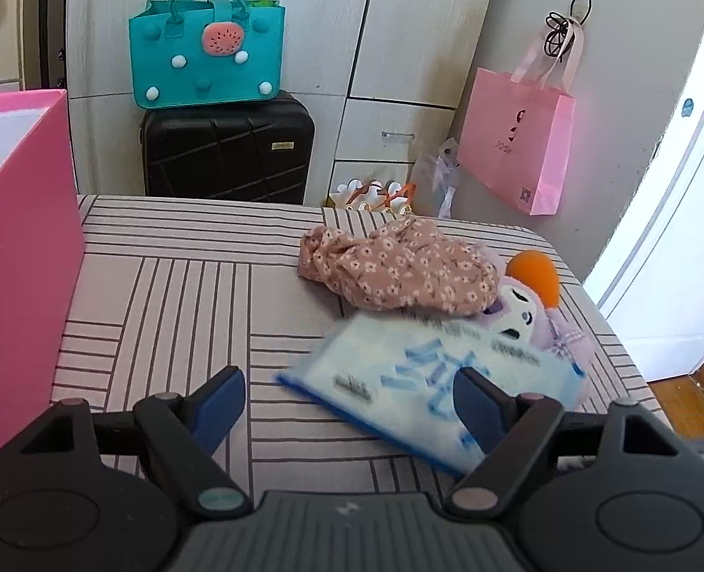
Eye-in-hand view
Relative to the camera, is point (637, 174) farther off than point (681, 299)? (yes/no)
no
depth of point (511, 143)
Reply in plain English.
The depth is 84.4 cm.
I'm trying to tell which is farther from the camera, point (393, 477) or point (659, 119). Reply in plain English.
Point (659, 119) lies farther out.
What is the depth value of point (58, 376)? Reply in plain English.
The depth is 17.7 cm.
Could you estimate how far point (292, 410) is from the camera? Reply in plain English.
Around 20.2 cm.
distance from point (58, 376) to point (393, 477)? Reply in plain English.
Estimated: 17.1 cm.
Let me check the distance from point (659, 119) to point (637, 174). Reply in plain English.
Looks like 11.1 cm.
